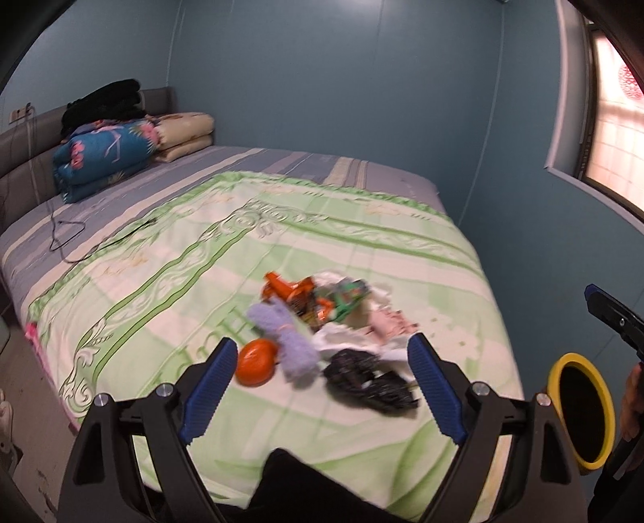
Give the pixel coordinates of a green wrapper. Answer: (347, 300)
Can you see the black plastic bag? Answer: yes
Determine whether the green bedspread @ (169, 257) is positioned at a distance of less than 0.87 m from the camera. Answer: yes
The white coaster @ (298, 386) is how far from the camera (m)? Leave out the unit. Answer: white coaster not visible
